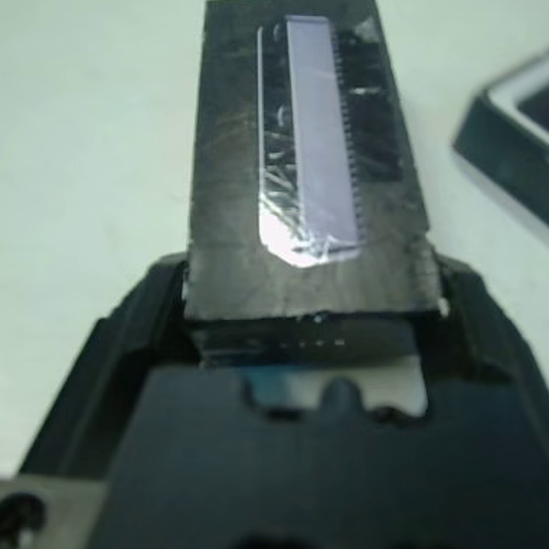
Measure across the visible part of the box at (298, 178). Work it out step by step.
True size ~ 5.2 cm
Edges: (194, 183), (415, 174)
Size in the image = sqrt((415 - 194)**2 + (183 - 174)**2) = 221 px
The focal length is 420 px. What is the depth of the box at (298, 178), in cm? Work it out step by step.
Distance from the camera = focal length * true size / size in the image = 420 * 5.2 / 221 = 9.9 cm
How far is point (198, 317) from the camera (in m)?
0.087
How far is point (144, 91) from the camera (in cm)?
15.4
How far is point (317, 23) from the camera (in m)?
0.123
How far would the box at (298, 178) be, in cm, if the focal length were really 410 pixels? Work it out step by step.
Distance from the camera = focal length * true size / size in the image = 410 * 5.2 / 221 = 9.6 cm
